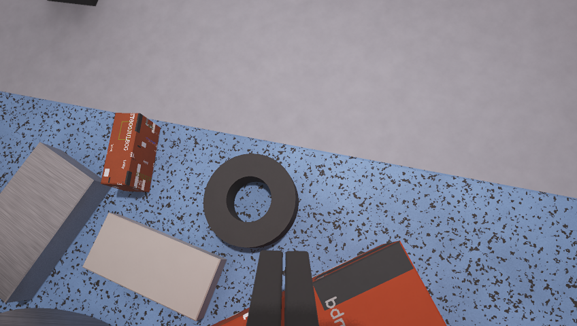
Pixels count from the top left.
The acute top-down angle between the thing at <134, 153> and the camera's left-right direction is 86 deg.
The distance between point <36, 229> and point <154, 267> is 9.4 centimeters.
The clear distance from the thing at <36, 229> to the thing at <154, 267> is 2.0 centimeters.
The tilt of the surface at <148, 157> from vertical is 0 deg.
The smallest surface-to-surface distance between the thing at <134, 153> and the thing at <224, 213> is 5.3 centimeters.
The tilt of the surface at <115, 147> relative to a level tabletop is 0 deg.
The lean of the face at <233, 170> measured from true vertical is 90 deg.
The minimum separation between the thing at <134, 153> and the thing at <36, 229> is 1.3 centimeters.
